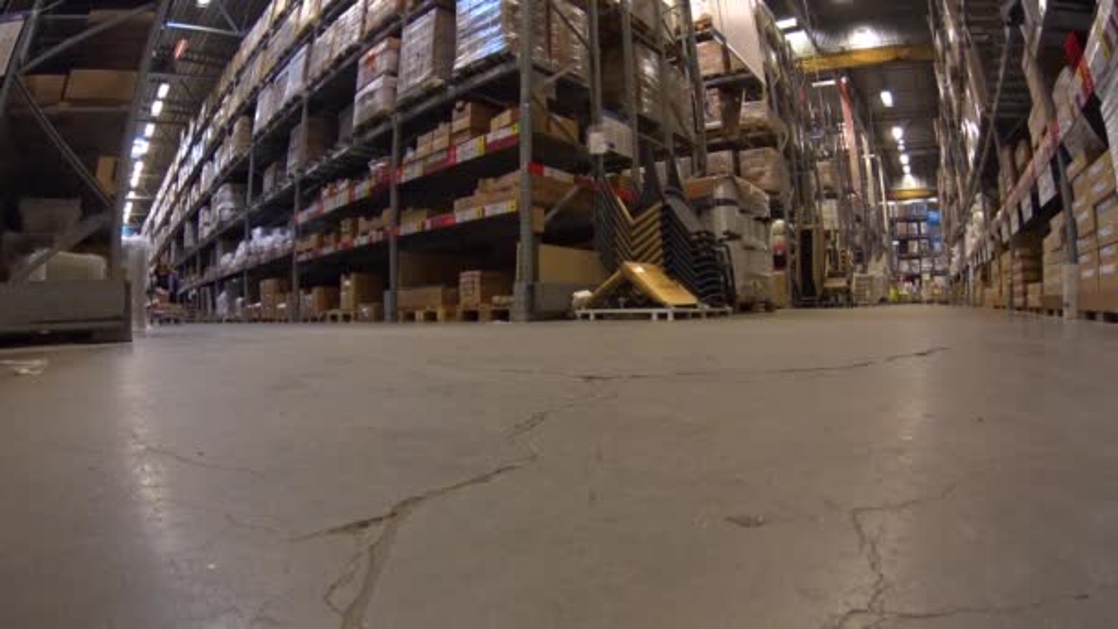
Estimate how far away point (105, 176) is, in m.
3.06
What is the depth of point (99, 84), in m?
2.98
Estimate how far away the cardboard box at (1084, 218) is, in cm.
363.7
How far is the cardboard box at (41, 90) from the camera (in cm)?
289.5
